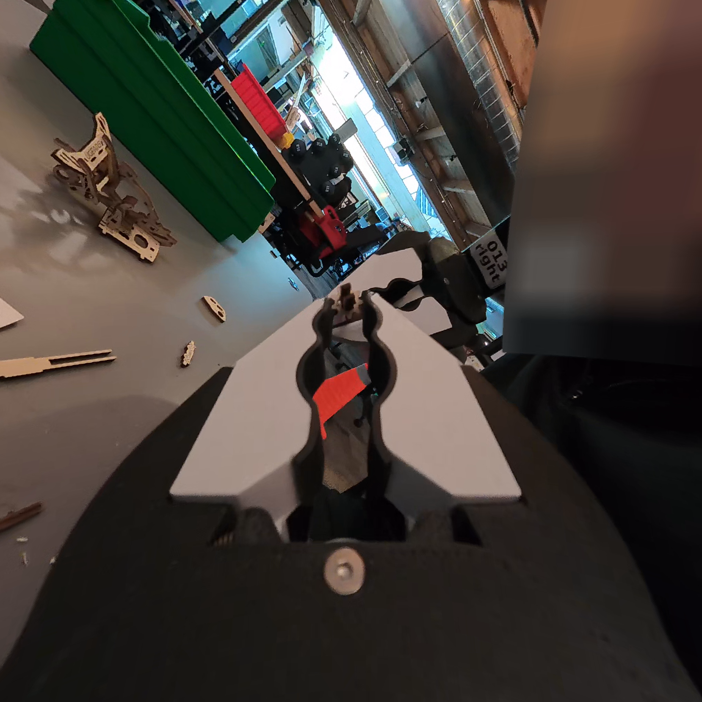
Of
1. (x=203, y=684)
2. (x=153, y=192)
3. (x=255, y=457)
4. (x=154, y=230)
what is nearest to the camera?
(x=203, y=684)

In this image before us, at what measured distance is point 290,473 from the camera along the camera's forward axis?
0.228 ft

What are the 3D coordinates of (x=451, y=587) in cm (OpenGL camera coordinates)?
(1.4, -3.3, -4.9)

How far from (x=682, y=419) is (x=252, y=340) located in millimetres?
372

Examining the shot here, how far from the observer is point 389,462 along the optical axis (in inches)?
2.78

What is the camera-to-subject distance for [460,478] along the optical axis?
0.221 ft

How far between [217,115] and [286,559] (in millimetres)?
688

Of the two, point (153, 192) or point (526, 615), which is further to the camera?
point (153, 192)

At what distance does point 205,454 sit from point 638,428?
0.277 meters

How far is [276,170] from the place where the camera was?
168.3cm

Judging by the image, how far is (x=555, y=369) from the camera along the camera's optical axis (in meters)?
0.305

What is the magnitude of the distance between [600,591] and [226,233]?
51.3cm

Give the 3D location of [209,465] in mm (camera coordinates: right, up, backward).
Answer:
(-28, -23, -69)

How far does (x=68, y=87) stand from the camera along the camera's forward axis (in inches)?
14.08

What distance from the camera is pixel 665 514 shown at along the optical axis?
0.641 ft

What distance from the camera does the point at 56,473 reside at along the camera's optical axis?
0.500 feet

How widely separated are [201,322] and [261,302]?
0.173 metres

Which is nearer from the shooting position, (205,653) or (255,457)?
(205,653)

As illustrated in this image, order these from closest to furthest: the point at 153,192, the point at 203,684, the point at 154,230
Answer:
the point at 203,684
the point at 154,230
the point at 153,192

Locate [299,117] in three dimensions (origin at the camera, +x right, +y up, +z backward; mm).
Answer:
(-485, 2199, -3076)

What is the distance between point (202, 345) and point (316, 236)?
7.954 feet

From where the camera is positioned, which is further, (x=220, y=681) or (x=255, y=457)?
(x=255, y=457)

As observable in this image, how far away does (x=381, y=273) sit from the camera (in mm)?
210
